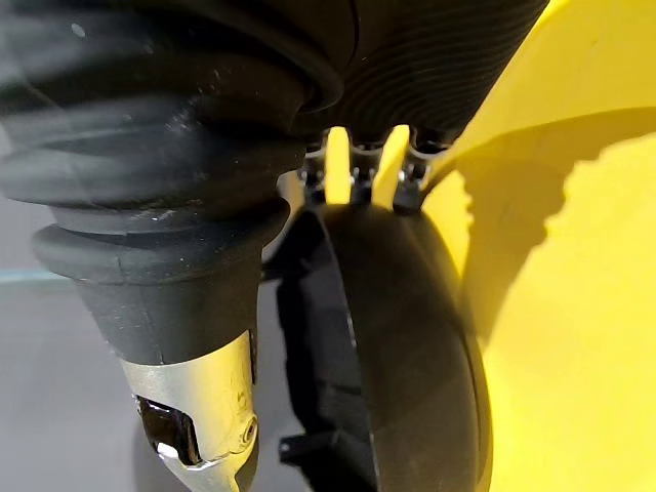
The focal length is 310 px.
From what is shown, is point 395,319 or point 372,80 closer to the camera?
point 372,80

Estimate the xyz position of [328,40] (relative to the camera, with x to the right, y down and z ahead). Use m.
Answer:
(0.001, -0.042, 0.060)

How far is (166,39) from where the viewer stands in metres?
0.042

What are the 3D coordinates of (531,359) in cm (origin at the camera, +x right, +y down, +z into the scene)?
(8.8, 4.2, 13.1)

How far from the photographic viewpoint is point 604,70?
10.5cm

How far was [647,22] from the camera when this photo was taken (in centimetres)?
9.4

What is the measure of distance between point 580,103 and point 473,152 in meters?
0.041

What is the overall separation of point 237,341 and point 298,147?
1.92 inches

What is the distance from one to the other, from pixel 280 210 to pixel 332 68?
3.2cm

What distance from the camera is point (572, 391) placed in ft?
0.392

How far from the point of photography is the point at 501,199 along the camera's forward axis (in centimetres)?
13.6

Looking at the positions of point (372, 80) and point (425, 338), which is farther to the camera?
point (425, 338)

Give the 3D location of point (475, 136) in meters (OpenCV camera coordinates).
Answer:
(0.071, -0.057, 0.144)

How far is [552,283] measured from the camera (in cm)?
12.2

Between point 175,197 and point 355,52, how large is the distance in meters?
0.050

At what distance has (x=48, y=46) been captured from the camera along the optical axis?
39 mm

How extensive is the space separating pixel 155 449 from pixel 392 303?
0.094m

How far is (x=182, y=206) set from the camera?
5.3 centimetres

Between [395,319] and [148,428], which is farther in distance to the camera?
[395,319]

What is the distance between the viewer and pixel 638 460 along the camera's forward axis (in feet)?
0.333

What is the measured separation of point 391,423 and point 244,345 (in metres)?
0.073
